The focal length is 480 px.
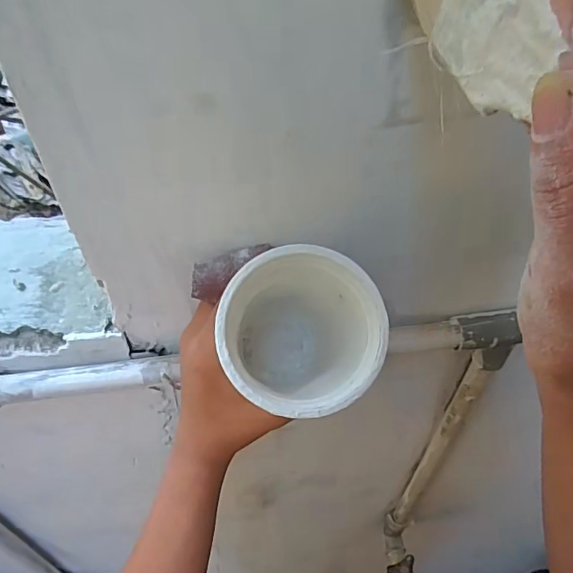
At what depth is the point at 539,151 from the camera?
0.532 feet

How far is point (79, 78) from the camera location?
0.787 feet

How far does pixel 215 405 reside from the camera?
0.31m

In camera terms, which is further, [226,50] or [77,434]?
[77,434]

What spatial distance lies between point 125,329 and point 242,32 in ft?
0.73

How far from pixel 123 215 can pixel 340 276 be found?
5.32 inches

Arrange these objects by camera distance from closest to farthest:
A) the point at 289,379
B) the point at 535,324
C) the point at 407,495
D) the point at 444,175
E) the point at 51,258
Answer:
the point at 535,324 < the point at 444,175 < the point at 289,379 < the point at 51,258 < the point at 407,495

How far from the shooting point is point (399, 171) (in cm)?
29.5

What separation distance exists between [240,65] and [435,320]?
9.49 inches

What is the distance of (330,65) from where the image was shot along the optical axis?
0.824 feet

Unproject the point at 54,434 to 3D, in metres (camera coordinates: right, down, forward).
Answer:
(-0.218, 0.140, 0.450)

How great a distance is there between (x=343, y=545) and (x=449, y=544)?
2.140 ft

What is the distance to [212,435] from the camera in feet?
1.02

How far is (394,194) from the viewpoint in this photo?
1.002 feet

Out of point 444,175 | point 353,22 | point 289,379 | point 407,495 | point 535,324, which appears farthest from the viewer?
point 407,495

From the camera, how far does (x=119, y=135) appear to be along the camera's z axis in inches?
10.27

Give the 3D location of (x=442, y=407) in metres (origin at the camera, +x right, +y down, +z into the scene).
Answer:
(0.169, 0.131, 0.504)

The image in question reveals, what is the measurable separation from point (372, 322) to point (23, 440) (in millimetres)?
371

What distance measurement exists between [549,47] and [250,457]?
0.49 m

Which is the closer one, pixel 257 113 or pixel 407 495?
pixel 257 113

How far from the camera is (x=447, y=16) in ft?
0.66

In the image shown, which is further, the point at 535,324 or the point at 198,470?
the point at 198,470

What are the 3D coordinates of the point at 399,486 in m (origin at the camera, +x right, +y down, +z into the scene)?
(0.161, 0.283, 0.654)
